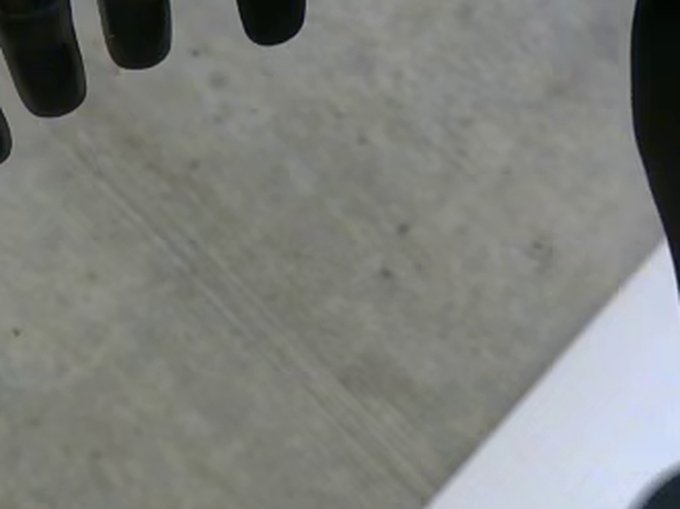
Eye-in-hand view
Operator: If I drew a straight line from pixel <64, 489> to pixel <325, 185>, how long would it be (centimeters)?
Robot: 30.7
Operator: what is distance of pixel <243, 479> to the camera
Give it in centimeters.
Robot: 59.5
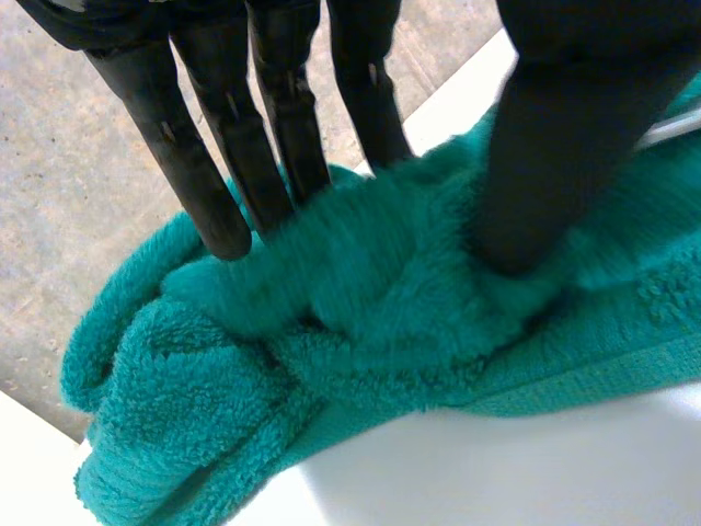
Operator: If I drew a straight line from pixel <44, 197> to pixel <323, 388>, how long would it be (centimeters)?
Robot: 40.6
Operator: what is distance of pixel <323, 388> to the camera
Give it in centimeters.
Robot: 13.5
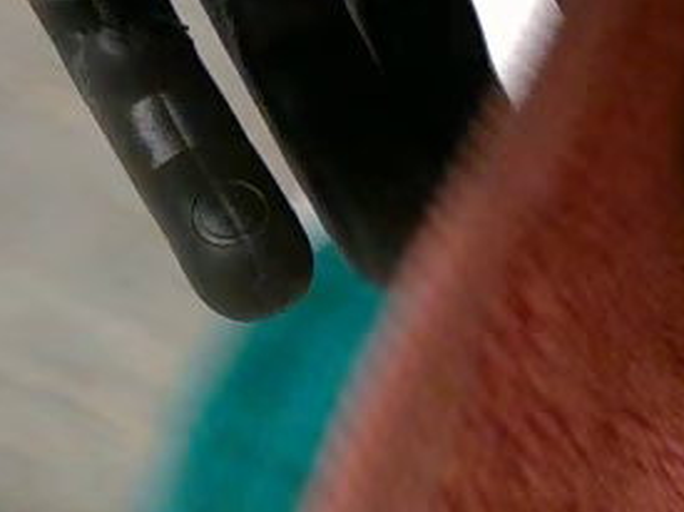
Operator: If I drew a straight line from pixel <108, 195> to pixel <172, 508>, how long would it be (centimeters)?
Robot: 27.0
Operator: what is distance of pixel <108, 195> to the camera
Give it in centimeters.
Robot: 60.0
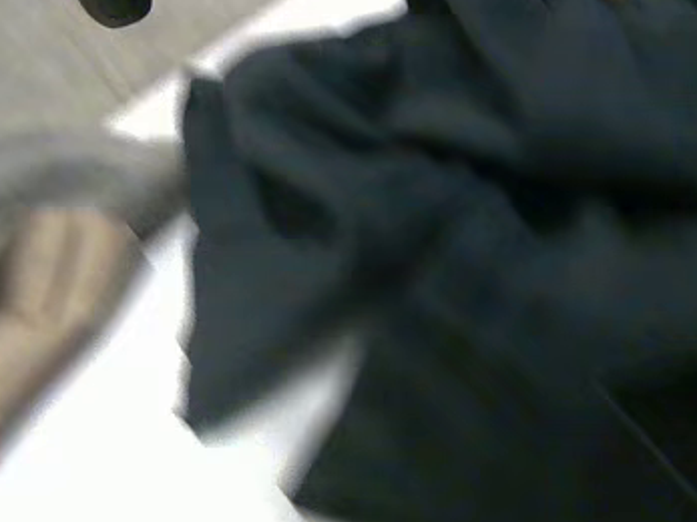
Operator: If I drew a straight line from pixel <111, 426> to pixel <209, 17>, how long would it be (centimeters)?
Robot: 52.0
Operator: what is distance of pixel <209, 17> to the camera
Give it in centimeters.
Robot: 75.8
